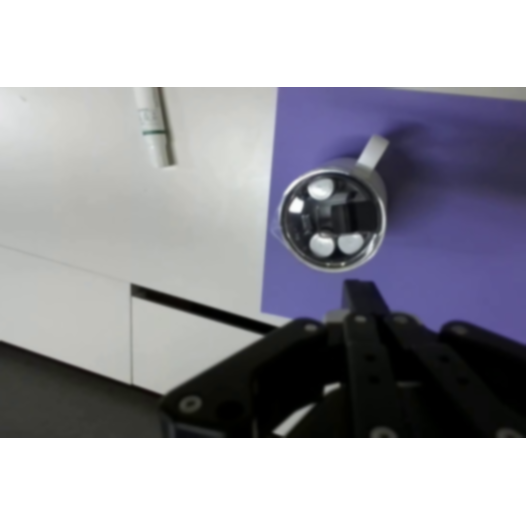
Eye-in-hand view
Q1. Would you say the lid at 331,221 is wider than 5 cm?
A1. yep

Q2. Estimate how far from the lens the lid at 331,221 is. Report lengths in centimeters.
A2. about 28.5 cm

